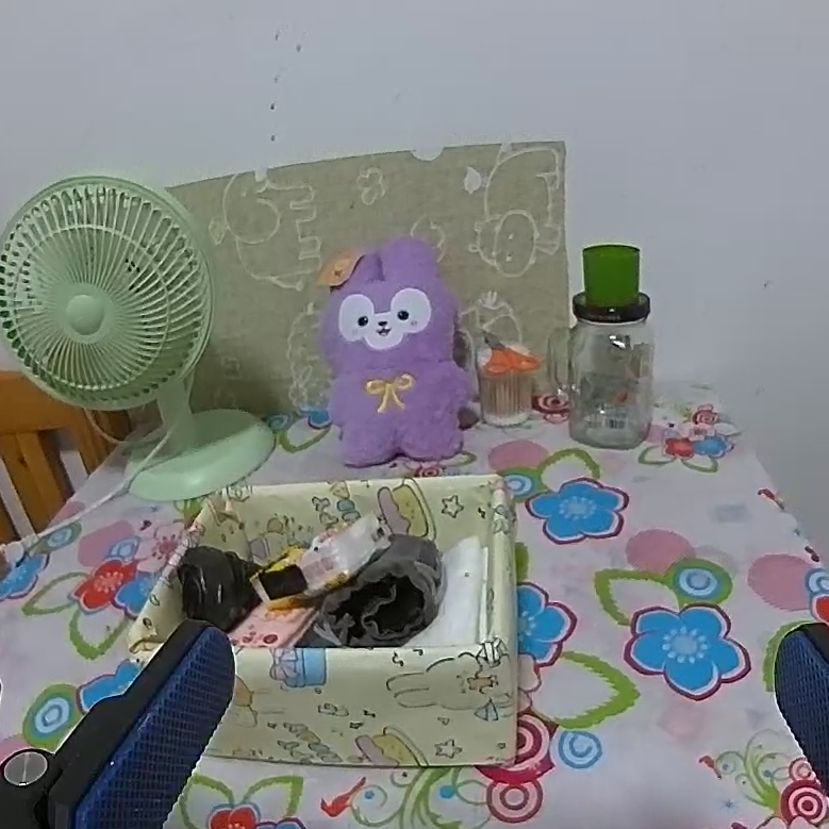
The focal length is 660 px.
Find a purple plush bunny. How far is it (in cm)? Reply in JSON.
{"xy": [386, 333], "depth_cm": 60.7}
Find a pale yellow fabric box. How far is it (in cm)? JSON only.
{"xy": [375, 708], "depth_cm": 29.2}
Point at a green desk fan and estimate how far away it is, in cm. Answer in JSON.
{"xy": [102, 280], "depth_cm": 44.7}
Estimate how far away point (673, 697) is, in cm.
35.8
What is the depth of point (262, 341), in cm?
71.2
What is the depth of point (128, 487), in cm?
61.1
